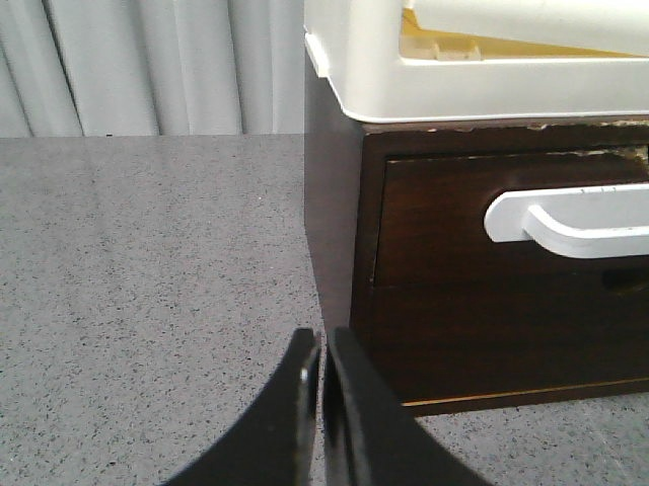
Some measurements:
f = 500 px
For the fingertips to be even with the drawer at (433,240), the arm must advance 14.9 centimetres.
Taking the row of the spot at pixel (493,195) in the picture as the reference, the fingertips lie below it.
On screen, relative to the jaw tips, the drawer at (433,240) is higher.
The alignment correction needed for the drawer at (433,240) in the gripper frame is 6.0 centimetres to the right and 3.1 centimetres down.
